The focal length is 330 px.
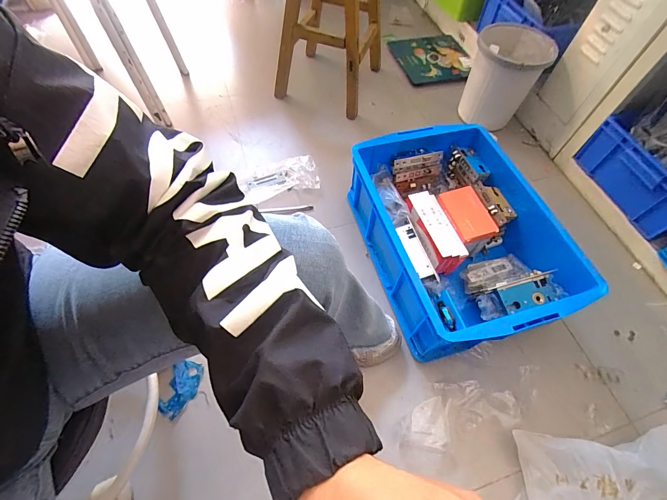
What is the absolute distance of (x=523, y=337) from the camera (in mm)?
722

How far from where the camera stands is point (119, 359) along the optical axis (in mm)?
333

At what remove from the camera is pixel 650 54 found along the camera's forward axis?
0.740 meters

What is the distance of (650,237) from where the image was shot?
0.801 m

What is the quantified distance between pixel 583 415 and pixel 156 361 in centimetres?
76.1

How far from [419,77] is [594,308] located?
917mm

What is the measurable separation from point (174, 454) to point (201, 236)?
573 mm

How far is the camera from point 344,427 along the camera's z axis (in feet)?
0.533

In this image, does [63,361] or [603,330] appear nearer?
[63,361]

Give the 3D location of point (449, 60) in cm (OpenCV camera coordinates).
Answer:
(43.0, -70.1, 121.8)

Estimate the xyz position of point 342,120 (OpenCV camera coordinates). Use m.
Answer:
(0.029, -0.438, 1.112)

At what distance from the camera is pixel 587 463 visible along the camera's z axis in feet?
1.800

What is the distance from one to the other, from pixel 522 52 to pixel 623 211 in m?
0.510

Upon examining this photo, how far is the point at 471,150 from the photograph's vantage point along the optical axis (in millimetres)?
841

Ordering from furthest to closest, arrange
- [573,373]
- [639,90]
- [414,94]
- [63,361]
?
[414,94]
[639,90]
[573,373]
[63,361]

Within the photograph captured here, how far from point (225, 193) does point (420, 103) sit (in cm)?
106.8

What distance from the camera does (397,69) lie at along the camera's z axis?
120.5 cm

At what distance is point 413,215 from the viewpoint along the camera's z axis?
743mm

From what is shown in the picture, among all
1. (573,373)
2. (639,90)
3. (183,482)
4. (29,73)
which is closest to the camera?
(29,73)

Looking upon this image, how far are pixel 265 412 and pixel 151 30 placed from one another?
1273 mm

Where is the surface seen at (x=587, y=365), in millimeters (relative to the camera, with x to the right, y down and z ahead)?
(528, 239, 686)

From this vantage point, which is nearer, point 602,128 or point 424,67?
point 602,128

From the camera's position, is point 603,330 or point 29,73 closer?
point 29,73
